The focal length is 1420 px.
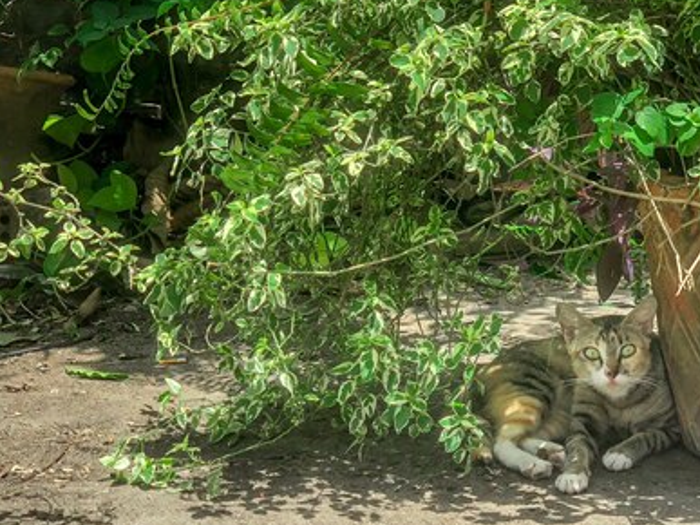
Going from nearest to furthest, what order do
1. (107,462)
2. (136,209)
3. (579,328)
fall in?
(107,462)
(579,328)
(136,209)

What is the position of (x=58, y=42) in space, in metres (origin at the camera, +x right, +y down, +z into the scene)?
(-1.44, -1.09, 7.12)

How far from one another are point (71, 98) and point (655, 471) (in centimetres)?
400

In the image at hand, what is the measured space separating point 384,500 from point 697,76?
4.84 feet

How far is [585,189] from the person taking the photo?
167 inches

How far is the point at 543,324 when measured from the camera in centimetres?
574

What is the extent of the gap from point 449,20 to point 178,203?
2.99 metres

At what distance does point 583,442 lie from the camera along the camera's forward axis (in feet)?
13.7

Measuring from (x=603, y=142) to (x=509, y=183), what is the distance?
1.18m

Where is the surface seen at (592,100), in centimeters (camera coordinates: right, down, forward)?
(63, -42, 367)

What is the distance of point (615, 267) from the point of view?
427 centimetres

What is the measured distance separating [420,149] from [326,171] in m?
0.56

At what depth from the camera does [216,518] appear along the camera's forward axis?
370 centimetres

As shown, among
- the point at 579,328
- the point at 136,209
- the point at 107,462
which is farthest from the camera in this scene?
the point at 136,209

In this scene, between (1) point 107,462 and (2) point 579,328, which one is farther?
(2) point 579,328

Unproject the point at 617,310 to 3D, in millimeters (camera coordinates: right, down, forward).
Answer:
(1109, 198, 5832)

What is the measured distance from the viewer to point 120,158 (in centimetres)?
712

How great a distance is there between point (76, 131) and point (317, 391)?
2.89m

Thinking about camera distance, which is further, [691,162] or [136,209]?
[136,209]

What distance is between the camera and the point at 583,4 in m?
3.93

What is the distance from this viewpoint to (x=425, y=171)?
441cm

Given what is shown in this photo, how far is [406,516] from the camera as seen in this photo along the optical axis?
3724 millimetres
